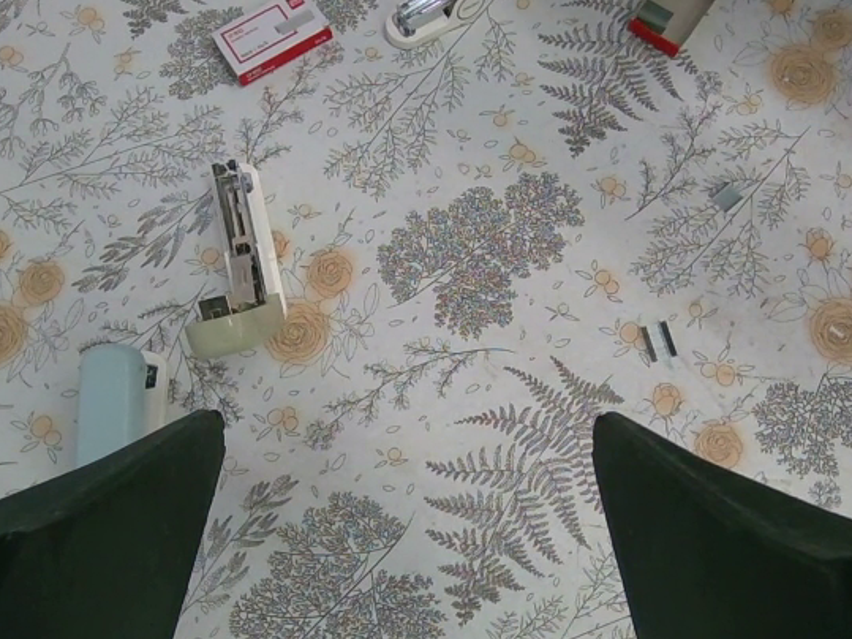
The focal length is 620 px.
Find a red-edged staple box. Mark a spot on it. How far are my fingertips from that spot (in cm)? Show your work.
Where the fingertips would meet: pixel (403, 424), depth ≈ 14.9 cm
Red-edged staple box: pixel (280, 30), depth ≈ 39.0 cm
Forward = object depth - fingertip depth = 39.0 - 14.9 = 24.1 cm
Right of the fingertips ≈ -8.5 cm
Down from the fingertips ≈ -22.1 cm
Total distance = √(forward² + right² + down²) = √(24.1² + (-8.5)² + (-22.1)²) = 33.8 cm
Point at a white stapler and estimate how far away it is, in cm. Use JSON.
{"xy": [242, 318], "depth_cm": 28.5}
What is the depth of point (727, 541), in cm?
8.6
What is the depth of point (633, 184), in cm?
38.3
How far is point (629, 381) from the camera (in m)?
0.360
